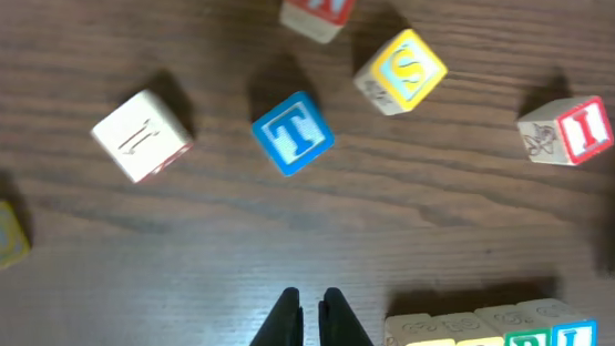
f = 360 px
Camera distance of point (379, 216)?
Options: 214 millimeters | 130 millimeters | 80 millimeters
Answer:
214 millimeters
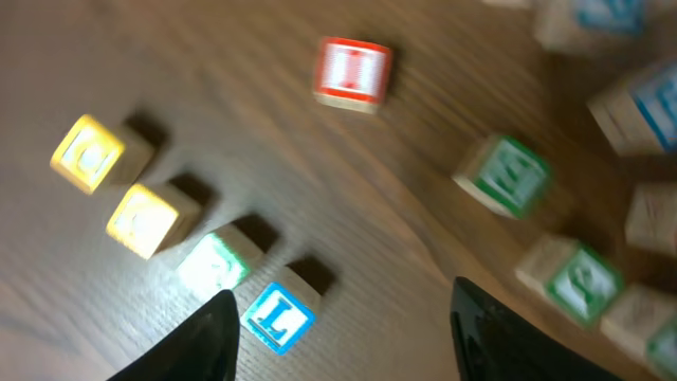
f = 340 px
Camera distance of point (452, 153)?
Options: 64 millimeters | 360 millimeters | 202 millimeters | 113 millimeters
Answer:
202 millimeters
